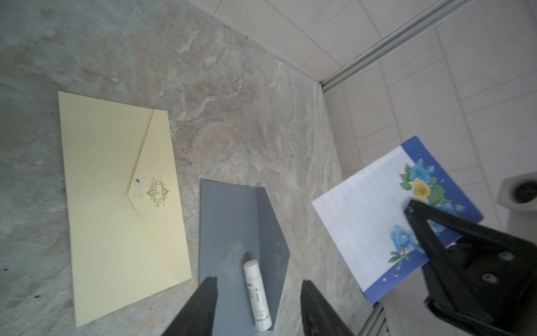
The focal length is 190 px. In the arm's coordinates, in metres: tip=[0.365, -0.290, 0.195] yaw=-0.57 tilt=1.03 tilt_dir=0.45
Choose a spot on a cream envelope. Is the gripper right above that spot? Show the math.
Cream envelope: pixel (110, 203)
Where the gripper would land: (155, 269)
Gap right in the image ≈ -0.056 m
Gap up in the image ≈ 0.065 m
Image right, in the arm's axes = (cos(yaw), sin(yaw)) = (cos(-0.57), sin(-0.57)) = (0.842, -0.540)
Image up, in the arm's axes = (-sin(yaw), cos(yaw)) = (0.540, 0.842)
Move = gap right × image right + gap up × image up = -0.056 × (0.842, -0.540) + 0.065 × (0.540, 0.842) = (-0.012, 0.085) m
Goal = tip + move = (0.365, -0.290) + (-0.012, 0.085) = (0.353, -0.205) m
Length of the move = √((-0.012)² + 0.085²) = 0.086 m
Lined up (within 0.02 m)? 0.086 ≥ 0.02, so no
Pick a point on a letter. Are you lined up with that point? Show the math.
Letter: pixel (369, 221)
Where the gripper would land: (155, 269)
Gap right in the image ≈ 0.113 m
Gap up in the image ≈ 0.038 m
Image right, in the arm's axes = (cos(yaw), sin(yaw)) = (cos(-0.57), sin(-0.57)) = (0.842, -0.540)
Image up, in the arm's axes = (-sin(yaw), cos(yaw)) = (0.540, 0.842)
Move = gap right × image right + gap up × image up = 0.113 × (0.842, -0.540) + 0.038 × (0.540, 0.842) = (0.116, -0.029) m
Goal = tip + move = (0.365, -0.290) + (0.116, -0.029) = (0.481, -0.319) m
Length of the move = √(0.116² + (-0.029)²) = 0.120 m
Lined up (within 0.02 m)? 0.120 ≥ 0.02, so no
